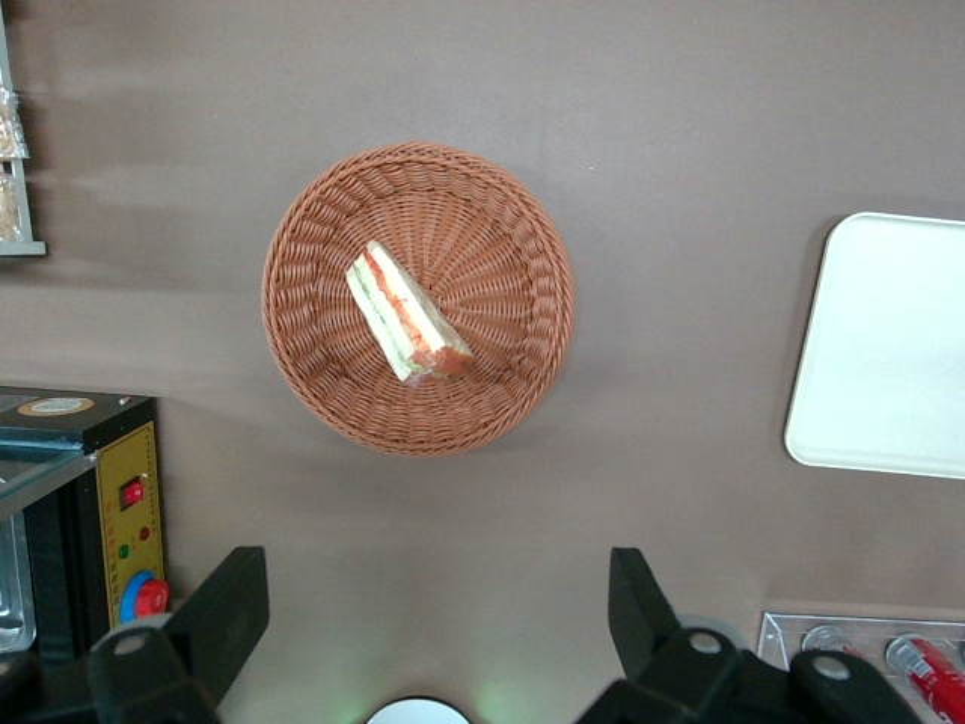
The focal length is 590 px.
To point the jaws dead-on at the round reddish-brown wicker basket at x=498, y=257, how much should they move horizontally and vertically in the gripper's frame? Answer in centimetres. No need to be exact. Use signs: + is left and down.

-3, -9

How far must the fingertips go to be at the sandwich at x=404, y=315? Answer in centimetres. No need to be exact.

36

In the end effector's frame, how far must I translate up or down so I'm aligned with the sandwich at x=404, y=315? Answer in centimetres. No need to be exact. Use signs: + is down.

-4

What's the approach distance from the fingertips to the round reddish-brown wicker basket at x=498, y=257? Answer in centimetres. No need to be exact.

44

